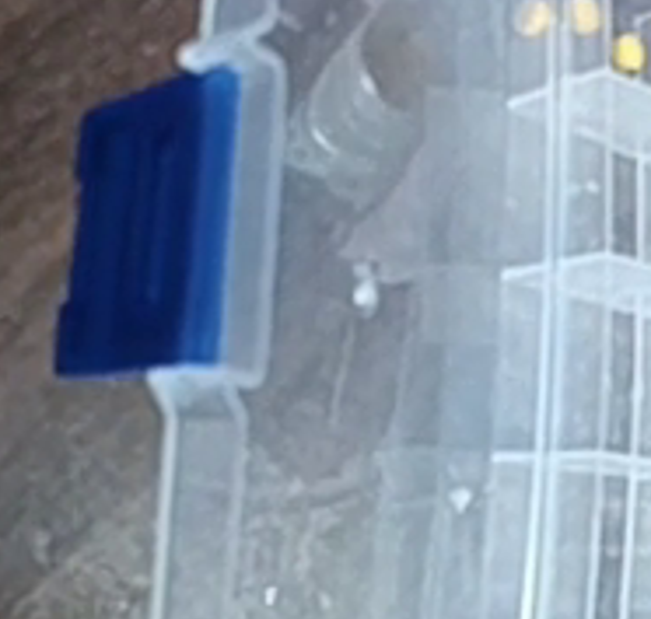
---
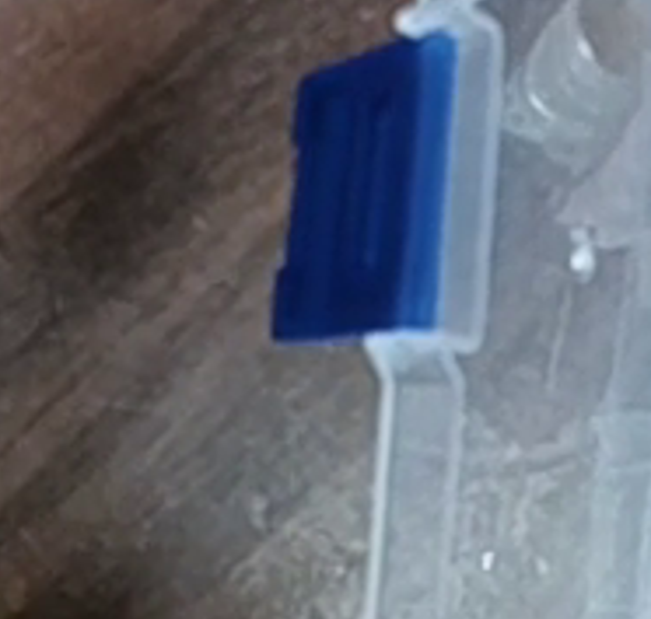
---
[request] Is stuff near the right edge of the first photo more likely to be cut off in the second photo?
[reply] yes
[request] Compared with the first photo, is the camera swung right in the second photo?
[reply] no
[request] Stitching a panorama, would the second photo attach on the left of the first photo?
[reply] yes
